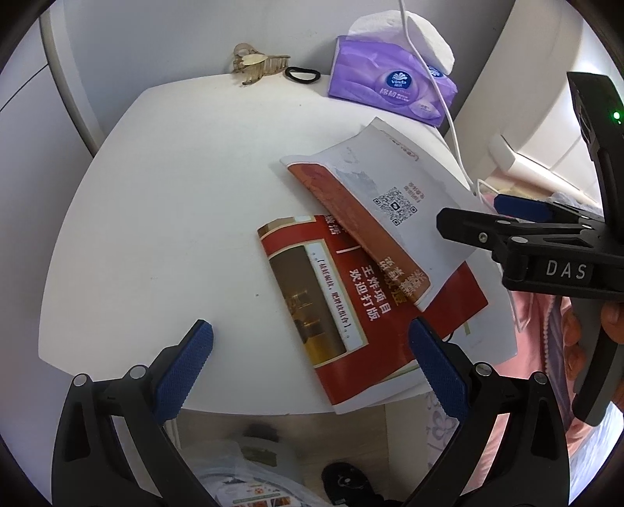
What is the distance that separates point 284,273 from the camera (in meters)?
0.131

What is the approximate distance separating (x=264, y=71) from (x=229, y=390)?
0.301 metres

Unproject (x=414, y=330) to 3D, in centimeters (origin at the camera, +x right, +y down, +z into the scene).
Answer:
(4.9, 3.4, 10.0)

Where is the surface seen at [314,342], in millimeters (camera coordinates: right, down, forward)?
(4, 44, 117)

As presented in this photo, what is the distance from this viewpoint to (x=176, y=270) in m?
0.126

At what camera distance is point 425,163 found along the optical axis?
163 mm

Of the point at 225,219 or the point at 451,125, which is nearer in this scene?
the point at 225,219

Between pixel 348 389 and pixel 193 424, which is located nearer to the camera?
pixel 348 389

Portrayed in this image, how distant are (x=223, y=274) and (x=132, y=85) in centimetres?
32.0

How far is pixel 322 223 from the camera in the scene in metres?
0.146

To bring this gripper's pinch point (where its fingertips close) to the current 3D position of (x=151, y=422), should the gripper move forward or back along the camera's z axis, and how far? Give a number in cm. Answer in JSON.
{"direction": "back", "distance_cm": 9.1}

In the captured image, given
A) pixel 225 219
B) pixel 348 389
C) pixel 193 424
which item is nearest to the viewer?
pixel 348 389

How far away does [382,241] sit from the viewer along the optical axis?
0.454 ft

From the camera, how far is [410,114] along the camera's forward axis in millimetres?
216

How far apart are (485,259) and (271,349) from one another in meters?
0.172

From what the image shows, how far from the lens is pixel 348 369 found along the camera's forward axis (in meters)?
0.113

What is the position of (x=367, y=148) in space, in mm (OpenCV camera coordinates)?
(48, -85, 176)

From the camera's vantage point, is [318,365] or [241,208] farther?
[241,208]

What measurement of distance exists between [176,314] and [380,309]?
11.3 cm

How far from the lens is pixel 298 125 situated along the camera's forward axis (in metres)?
0.187

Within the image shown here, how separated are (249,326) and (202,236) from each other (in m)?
0.061

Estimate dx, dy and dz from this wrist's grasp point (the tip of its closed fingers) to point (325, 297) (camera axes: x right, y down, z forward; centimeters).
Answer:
(1.0, -1.3, -0.4)

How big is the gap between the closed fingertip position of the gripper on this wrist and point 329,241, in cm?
4.6

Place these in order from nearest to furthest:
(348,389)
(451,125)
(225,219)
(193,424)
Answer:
(348,389), (225,219), (451,125), (193,424)

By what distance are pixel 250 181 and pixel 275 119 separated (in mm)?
75

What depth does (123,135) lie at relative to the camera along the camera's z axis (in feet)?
0.531

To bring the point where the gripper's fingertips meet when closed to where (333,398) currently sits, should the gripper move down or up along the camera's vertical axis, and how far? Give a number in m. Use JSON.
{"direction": "down", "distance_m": 0.038}
